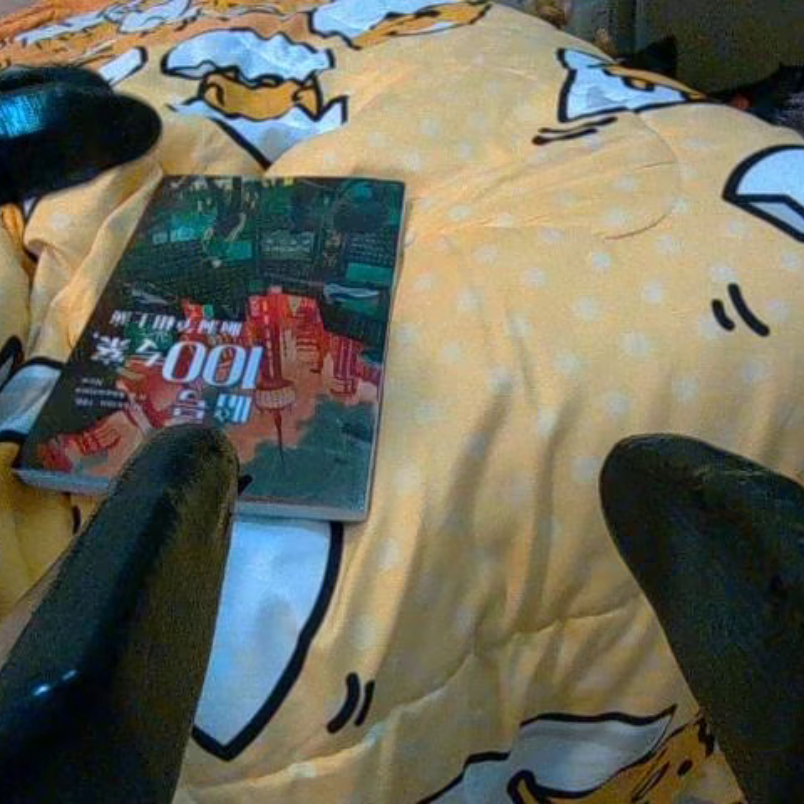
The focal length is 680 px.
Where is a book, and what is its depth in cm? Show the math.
Pixel: (240, 317)
Edge pixels: (88, 320), (384, 355)
Apparent size = √((384 − 88)² + (355 − 320)²) = 298 px
Actual size ≈ 14.5 cm
Depth = focal length × actual size / apparent size = 680 × 14.5 / 298 = 33.1 cm
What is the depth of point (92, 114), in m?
0.21
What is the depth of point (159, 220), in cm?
36.7
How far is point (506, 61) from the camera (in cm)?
48.1
